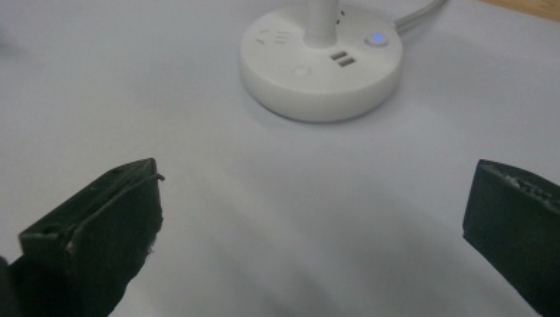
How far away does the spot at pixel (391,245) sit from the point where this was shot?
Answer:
It's 15.9 cm away.
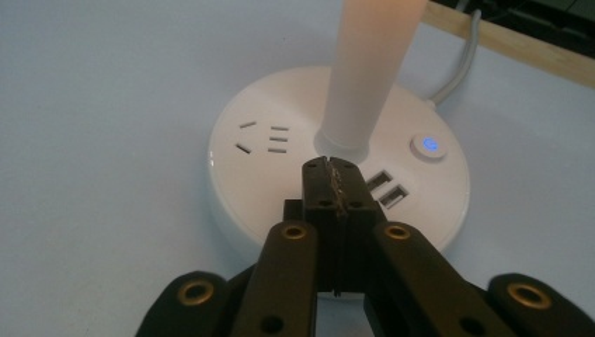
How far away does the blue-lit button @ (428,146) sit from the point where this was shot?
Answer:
It's 13.6 cm away.
